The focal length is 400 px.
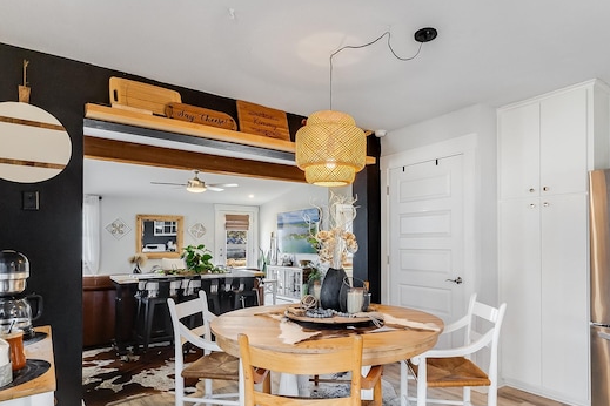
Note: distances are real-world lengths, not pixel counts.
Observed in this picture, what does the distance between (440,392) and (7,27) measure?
3750 mm

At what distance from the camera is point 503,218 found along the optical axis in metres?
3.37

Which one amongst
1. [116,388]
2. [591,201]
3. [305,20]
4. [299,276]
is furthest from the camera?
[299,276]

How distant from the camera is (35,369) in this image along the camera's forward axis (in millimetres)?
1299

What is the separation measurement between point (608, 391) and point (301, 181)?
14.5ft

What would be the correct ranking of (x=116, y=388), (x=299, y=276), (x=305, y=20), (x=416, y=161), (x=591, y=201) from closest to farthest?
(x=305, y=20)
(x=591, y=201)
(x=116, y=388)
(x=416, y=161)
(x=299, y=276)

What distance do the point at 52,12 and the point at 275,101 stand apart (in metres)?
1.63

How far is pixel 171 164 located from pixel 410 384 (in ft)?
12.0

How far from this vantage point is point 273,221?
943 cm

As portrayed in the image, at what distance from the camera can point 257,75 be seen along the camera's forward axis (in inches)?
113

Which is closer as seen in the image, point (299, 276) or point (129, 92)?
point (129, 92)

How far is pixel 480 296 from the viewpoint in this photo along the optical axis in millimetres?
3229

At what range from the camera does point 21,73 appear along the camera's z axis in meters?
2.57

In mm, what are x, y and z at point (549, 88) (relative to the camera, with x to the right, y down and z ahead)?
(1891, -883, 2999)

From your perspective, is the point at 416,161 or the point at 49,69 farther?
the point at 416,161

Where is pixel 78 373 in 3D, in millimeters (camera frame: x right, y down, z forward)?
(-1455, 1105, 2617)

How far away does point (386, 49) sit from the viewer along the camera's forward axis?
7.95 ft

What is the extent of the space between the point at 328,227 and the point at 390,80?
45.5 inches

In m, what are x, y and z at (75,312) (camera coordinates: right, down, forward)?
(-1.47, 0.71, 2.63)

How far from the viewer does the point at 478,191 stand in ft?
10.8

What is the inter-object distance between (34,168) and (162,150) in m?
2.50

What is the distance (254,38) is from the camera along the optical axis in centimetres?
235

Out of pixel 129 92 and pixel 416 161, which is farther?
pixel 416 161
